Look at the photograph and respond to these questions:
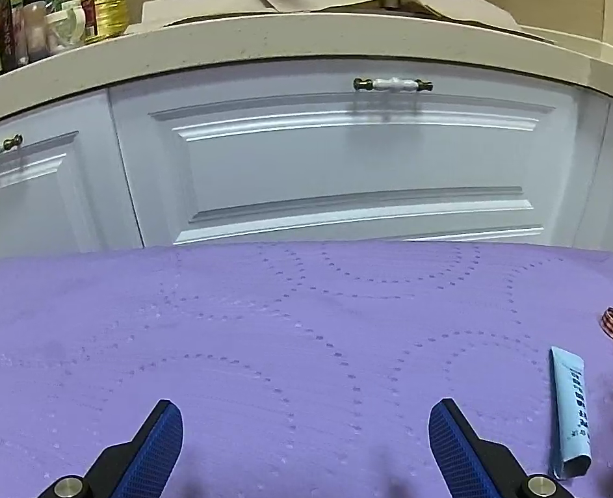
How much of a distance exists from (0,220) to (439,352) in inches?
25.47

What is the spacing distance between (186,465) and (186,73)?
48.5cm

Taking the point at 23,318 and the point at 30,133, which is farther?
the point at 30,133

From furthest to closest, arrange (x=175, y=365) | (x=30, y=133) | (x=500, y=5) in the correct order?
(x=500, y=5) > (x=30, y=133) > (x=175, y=365)

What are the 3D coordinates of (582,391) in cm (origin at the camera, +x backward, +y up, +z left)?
(-15.9, -6.7, -14.1)

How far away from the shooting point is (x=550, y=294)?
0.241 metres

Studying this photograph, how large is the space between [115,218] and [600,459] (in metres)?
0.635

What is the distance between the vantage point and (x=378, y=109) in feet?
1.877

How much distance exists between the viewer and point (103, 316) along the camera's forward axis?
23.7cm

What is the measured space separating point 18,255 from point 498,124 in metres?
0.834

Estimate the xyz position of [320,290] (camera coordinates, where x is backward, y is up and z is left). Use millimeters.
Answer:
(-252, -26, -9)

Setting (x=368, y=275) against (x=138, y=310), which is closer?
(x=138, y=310)

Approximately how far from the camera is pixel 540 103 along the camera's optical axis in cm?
60.3

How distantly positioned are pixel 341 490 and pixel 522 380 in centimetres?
11.3

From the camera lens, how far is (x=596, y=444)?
0.141 m

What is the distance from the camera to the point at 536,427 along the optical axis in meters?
0.156

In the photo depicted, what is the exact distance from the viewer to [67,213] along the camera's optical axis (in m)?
0.536

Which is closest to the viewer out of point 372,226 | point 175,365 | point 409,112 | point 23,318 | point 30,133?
point 175,365

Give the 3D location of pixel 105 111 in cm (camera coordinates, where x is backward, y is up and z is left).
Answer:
(-48.2, 19.7, 27.2)

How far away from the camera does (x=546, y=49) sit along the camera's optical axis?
1.745ft

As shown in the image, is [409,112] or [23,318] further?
[409,112]

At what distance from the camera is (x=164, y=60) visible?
462 millimetres

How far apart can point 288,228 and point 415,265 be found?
1.294 ft
